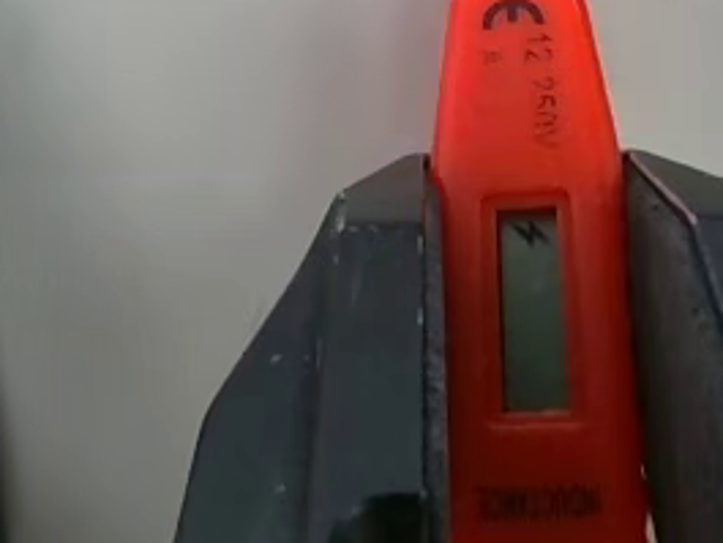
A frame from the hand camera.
- Identify whichever of the spot at (186, 75) and the spot at (650, 402) lies farther from the camera.
= spot at (186, 75)
- Can you tell how far the thin orange tester screwdriver at (508, 1) is from the camera? Measure in cm. Number only.
= 9.4
- I'd like to know how much farther the spot at (377, 58) is than the spot at (421, 418) from where the camera is. Measure in cm. Number only.
= 4.4
- Where along the depth axis is the spot at (552, 315), counting from the camera? Measure in cm. Number only.
= 8.6
- Is the spot at (227, 113) further away from the camera than the spot at (598, 165)? Answer yes or no.
= Yes.
- The thin orange tester screwdriver at (508, 1) is how far from the spot at (227, 113)? Measure in cm. Number only.
= 3.2
